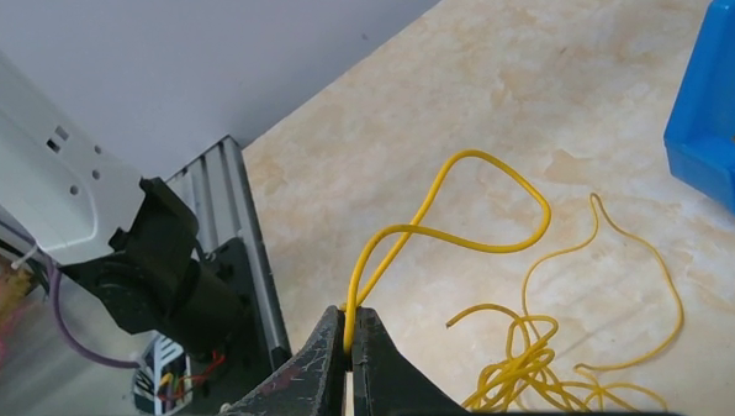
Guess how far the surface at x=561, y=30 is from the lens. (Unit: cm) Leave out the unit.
48
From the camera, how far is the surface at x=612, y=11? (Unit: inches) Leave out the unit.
18
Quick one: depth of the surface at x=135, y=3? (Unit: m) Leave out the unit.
0.58
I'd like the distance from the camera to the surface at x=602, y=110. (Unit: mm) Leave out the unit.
393
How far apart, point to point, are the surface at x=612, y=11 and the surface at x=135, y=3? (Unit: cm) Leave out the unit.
47
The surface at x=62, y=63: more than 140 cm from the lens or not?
No.
